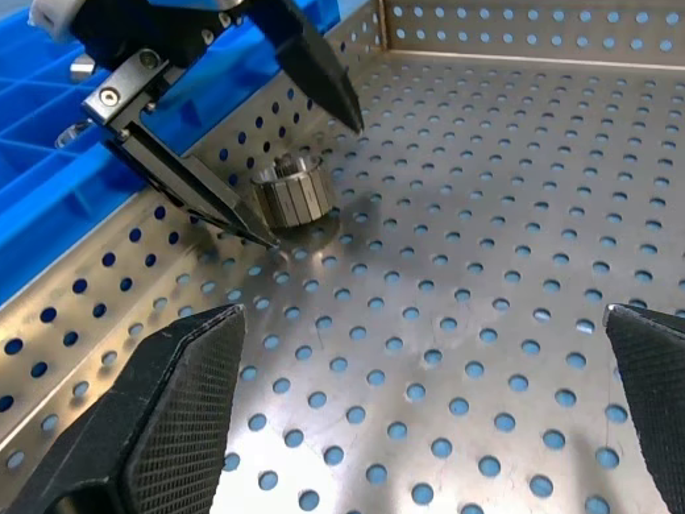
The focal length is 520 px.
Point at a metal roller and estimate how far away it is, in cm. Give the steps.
Pixel: (295, 195)
Endpoints: (258, 201), (328, 178)
Apparent size = √((328 − 258)² + (201 − 178)²) = 74 px
Actual size ≈ 3.3 cm
Depth = focal length × actual size / apparent size = 520 × 3.3 / 74 = 23.2 cm
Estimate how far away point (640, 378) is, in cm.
9.0
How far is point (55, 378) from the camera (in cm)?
19.6
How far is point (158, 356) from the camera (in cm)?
7.4
